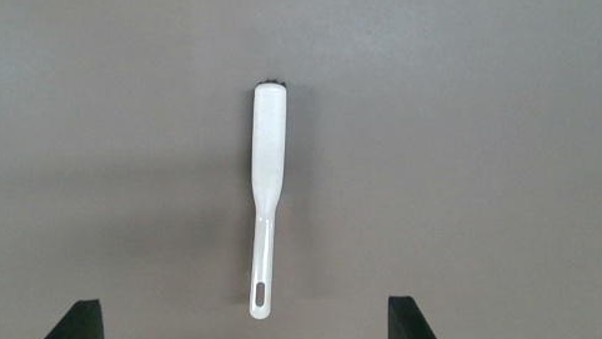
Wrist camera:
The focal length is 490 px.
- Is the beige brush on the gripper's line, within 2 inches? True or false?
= true
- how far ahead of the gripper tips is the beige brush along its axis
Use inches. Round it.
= 16
